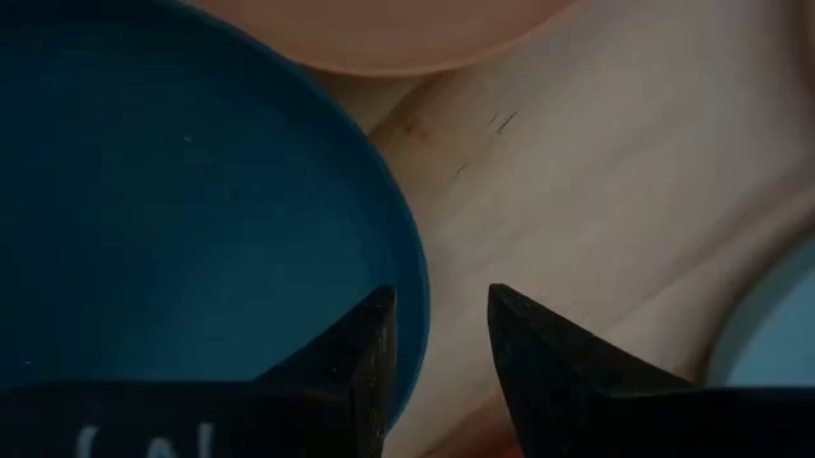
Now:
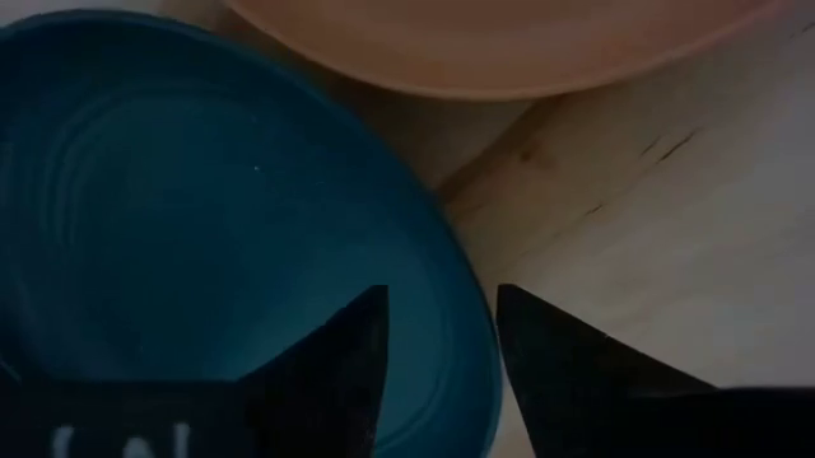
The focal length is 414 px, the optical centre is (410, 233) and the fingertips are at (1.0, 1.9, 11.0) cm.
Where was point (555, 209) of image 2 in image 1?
[433, 170]
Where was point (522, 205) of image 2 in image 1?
[409, 169]
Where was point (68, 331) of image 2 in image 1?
out of view
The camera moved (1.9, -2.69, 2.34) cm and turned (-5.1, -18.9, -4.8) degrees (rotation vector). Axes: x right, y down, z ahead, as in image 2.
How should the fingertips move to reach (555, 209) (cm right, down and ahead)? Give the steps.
Same point in image 1: (433, 170)
Lens distortion: small
With the camera's turn undone = (433, 170) rotated by (5.1, 18.9, 4.8) degrees = (587, 133)
Parallax in y = 133 - 209 = -76 px
Pixels from centre = 133 - 233 = -100 px
Depth = (focal length * move down - pixels from centre * move ahead) / parallax = (414 * (-2.69) - (-100) * 2.34) / (-76) = (-1113.66 - (-234)) / (-76) = -879.66 / (-76) = 11.6 cm
Right of the camera = (x - centre x) * depth / focal length = (555 - 410) * 11.6 / 414 = 4.1 cm
Down from the camera = (y - centre y) * depth / focal length = (209 - 233) * 11.6 / 414 = -0.7 cm
From the fingertips = (right, down, depth) - fingertips = (4.1, -0.7, 11.6) - (1.0, 1.9, 11.0) = (3.1, -2.6, 0.6) cm
Between the fingers? no
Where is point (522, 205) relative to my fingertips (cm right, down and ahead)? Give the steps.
Same point in image 1: (409, 169)
Lens distortion: small
With the camera's turn undone = (409, 169) rotated by (5.1, 18.9, 4.8) degrees = (560, 132)
Parallax in y = 132 - 205 = -73 px
Pixels from centre = 132 - 233 = -101 px
Depth = (focal length * move down - pixels from centre * move ahead) / parallax = (414 * (-2.69) - (-101) * 2.34) / (-73) = (-1113.66 - (-236.34)) / (-73) = -877.32 / (-73) = 12.0 cm
Right of the camera = (x - centre x) * depth / focal length = (522 - 410) * 12.0 / 414 = 3.2 cm
Down from the camera = (y - centre y) * depth / focal length = (205 - 233) * 12.0 / 414 = -0.8 cm
From the fingertips = (right, down, depth) - fingertips = (3.2, -0.8, 12.0) - (1.0, 1.9, 11.0) = (2.2, -2.7, 1.0) cm
Between the fingers? no
